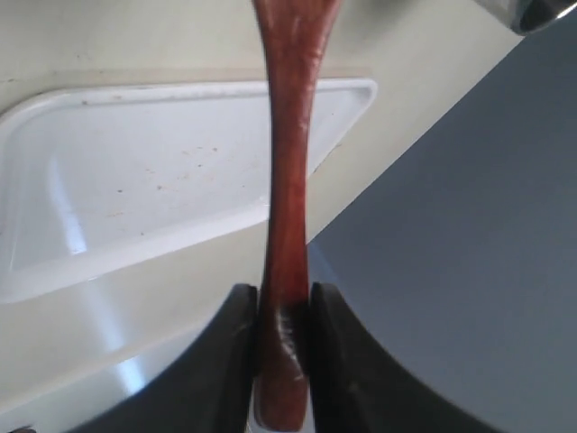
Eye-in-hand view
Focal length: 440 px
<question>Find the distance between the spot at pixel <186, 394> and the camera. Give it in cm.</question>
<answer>6.8 cm</answer>
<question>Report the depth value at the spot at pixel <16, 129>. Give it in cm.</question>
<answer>18.6 cm</answer>
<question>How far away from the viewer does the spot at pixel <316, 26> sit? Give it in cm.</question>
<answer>8.8 cm</answer>
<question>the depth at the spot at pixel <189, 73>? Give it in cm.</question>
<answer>22.1 cm</answer>
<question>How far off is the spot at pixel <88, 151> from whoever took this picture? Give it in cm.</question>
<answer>22.6 cm</answer>
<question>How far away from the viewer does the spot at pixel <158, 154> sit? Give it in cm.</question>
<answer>26.1 cm</answer>
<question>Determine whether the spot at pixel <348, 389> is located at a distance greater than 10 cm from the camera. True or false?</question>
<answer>false</answer>
